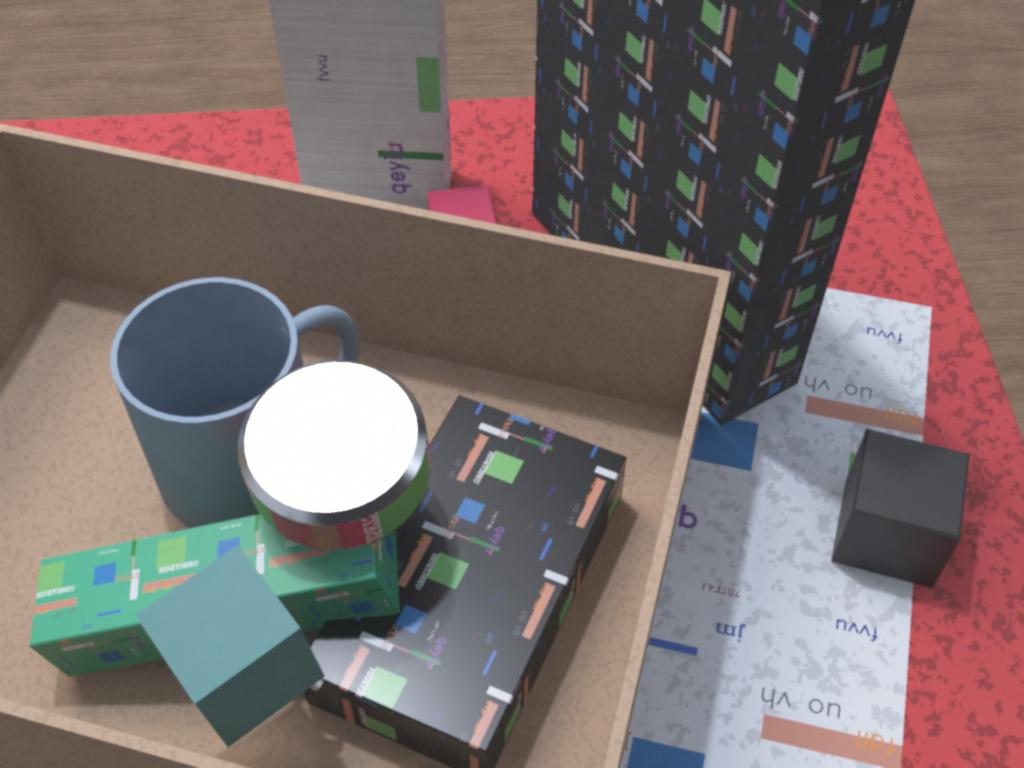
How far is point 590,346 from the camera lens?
0.70 m

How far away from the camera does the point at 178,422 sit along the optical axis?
1.933 ft

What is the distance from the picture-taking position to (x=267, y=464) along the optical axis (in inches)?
22.24

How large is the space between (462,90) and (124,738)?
154.2 centimetres

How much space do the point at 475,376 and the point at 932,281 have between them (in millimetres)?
290

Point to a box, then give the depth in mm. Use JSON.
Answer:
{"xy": [474, 587], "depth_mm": 611}

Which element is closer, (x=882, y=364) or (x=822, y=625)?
(x=822, y=625)

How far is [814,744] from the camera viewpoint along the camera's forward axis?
2.001 ft

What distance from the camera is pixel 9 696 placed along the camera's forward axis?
619 mm

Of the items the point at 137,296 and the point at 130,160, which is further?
the point at 137,296

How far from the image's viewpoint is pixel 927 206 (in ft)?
2.71

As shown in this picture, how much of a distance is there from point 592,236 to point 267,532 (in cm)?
27.5

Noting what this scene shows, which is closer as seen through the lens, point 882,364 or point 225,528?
point 225,528

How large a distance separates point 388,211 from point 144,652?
0.812 feet

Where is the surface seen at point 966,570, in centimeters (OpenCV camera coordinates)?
(23.7, 9.7, 66.7)

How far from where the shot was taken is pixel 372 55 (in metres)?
0.72

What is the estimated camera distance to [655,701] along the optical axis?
623 mm

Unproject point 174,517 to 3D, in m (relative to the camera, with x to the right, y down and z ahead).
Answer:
(-0.179, 0.071, 0.680)
